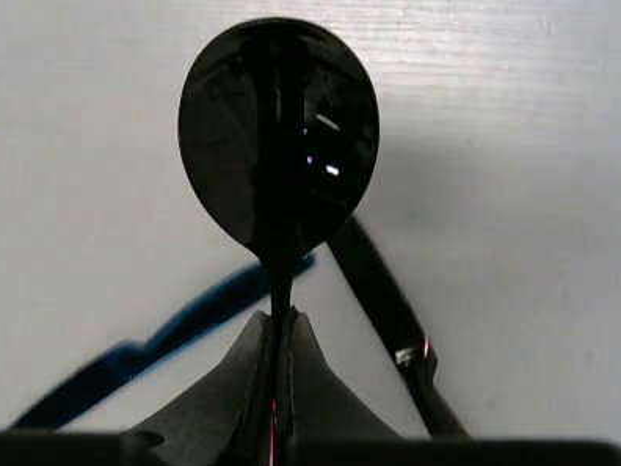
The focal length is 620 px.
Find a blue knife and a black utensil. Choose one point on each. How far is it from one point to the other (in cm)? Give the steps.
Blue knife: pixel (174, 338), depth ~ 29.0 cm
Black utensil: pixel (389, 319), depth ~ 27.1 cm
Offset across the image ~ 9.9 cm
Depth offset = 29.0 - 27.1 = 1.9 cm
Straight-line distance = sqrt(offset across the image**2 + depth offset**2) = sqrt(9.9**2 + 1.9**2) = 10.1 cm
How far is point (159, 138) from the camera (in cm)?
27.0
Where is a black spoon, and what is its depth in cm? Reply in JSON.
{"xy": [276, 131], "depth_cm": 11.8}
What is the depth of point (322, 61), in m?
0.11
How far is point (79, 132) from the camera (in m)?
0.28
